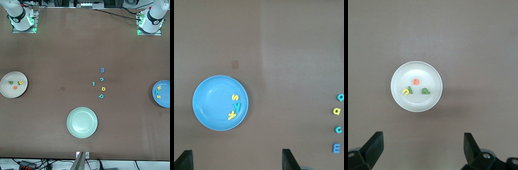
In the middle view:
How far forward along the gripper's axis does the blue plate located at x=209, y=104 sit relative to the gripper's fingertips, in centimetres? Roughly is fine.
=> 40
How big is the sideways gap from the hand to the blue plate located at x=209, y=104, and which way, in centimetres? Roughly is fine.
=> left 13
